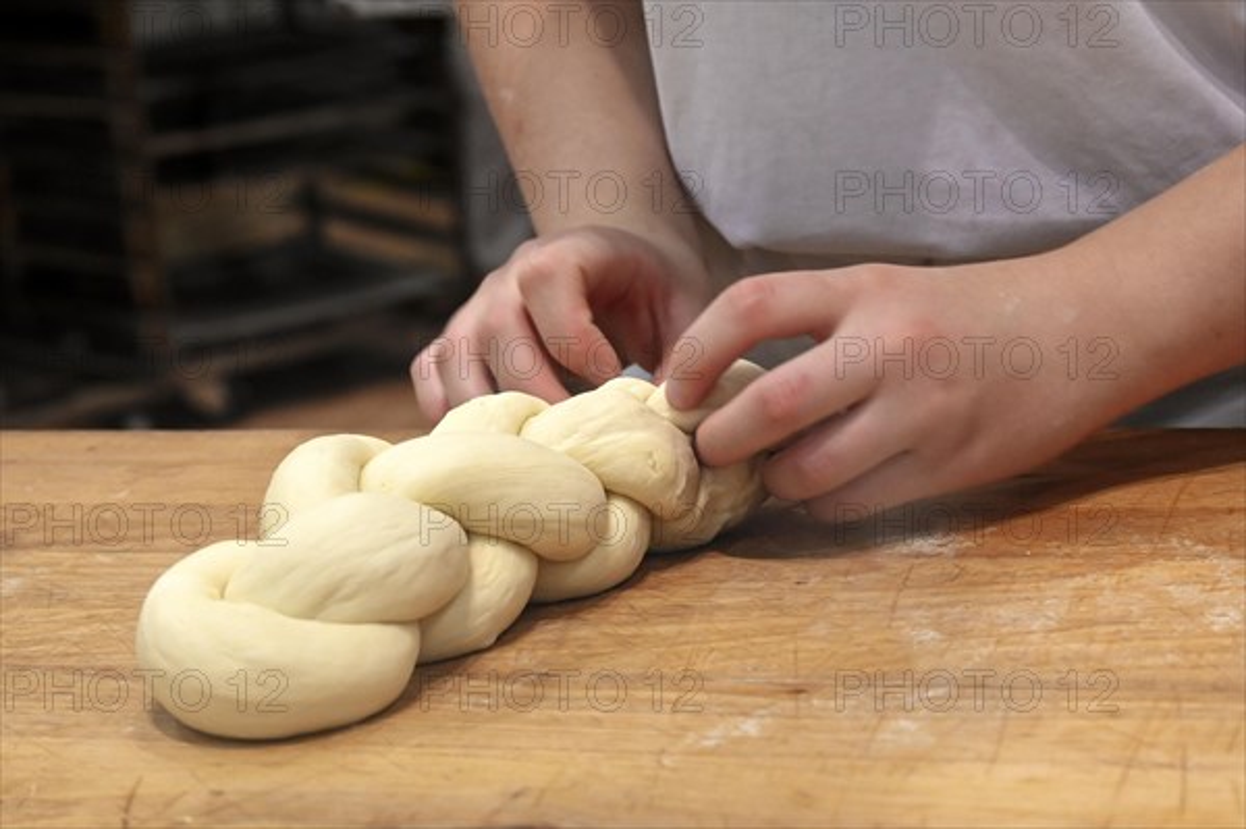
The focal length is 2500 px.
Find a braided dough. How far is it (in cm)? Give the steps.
Position in the image: (430, 549)
Edges: (144, 667), (754, 375)
Size in the image = √((754 - 144)² + (667 - 375)²) = 676 px
Actual size ≈ 22.0 cm
Depth = focal length × actual size / size in the image = 2500 × 22.0 / 676 = 81.4 cm
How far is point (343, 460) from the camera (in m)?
0.851
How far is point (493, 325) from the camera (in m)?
0.978
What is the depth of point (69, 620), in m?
0.846
